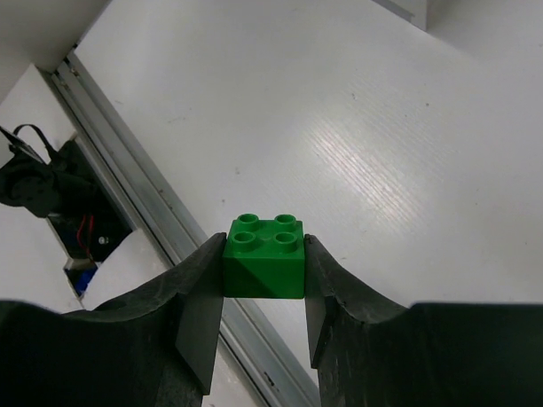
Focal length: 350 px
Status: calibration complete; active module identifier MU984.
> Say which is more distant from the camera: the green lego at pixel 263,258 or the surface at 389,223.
the surface at 389,223
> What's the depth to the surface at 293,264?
4.9 in
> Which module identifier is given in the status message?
MU984
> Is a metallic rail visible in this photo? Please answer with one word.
Yes
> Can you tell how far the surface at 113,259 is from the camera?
18.7 in
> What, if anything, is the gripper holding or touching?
A green toy brick
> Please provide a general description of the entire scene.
A dark gripper holds a green toy brick with four visible studs above a pale, mostly bare surface. A metallic rail runs diagonally across the left side of the view. Beyond the rail, at the left edge, there is a dark opening with black equipment and some wires.
